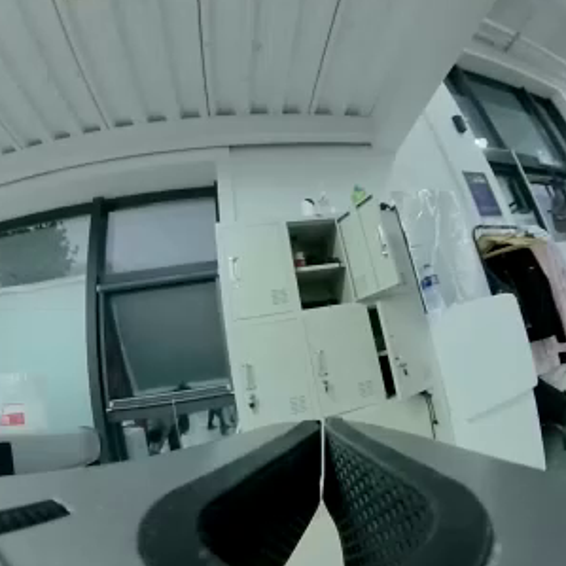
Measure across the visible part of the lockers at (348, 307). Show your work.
Real size ≈ 87.1 cm
Endpoints: (227, 328), (418, 296)
Apparent size = sqrt((418 - 227)^2 + (328 - 296)^2) = 194 px
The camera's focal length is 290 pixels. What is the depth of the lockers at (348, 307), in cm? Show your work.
Distance from the camera = focal length * real size / apparent size = 290 * 87.1 / 194 = 130.2 cm
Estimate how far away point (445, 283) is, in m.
1.323
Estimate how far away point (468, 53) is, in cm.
333.8
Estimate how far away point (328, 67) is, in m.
1.603
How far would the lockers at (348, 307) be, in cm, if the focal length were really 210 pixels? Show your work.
Distance from the camera = focal length * real size / apparent size = 210 * 87.1 / 194 = 94.3 cm
